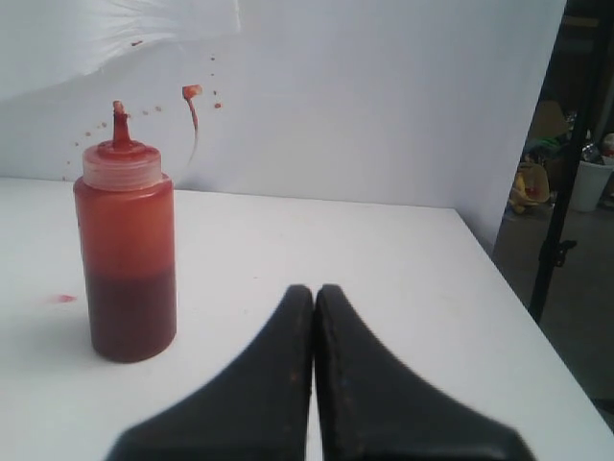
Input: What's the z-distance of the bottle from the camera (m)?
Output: 0.356 m
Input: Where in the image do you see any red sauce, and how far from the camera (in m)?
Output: (130, 318), 0.384 m
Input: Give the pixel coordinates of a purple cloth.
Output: I don't see a purple cloth.
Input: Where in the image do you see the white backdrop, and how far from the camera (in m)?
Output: (384, 96), 0.663 m
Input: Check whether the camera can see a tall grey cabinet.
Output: Nope
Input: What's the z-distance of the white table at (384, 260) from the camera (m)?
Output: 0.594 m
